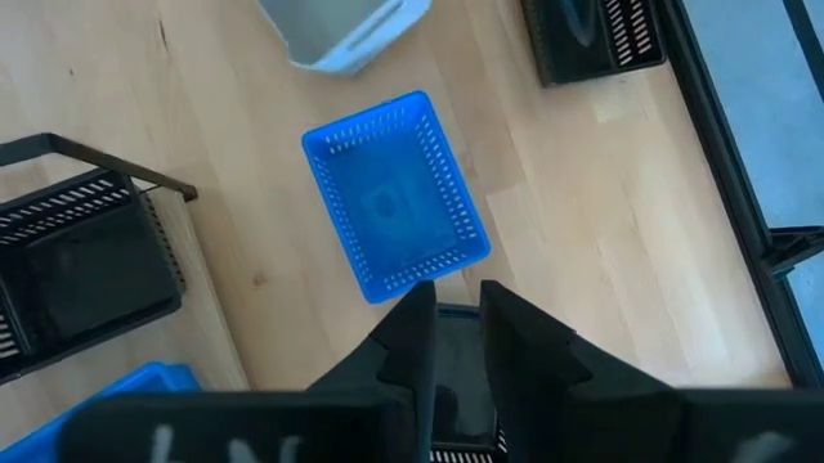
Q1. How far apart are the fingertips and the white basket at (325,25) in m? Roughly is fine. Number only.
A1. 0.37

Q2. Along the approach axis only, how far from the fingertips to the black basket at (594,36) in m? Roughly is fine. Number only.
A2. 0.39

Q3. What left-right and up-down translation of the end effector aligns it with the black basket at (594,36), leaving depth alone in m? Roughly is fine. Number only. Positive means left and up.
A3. (-0.18, 0.09)

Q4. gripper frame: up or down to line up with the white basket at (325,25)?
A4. up

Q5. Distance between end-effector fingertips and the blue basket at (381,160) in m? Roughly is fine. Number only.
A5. 0.31

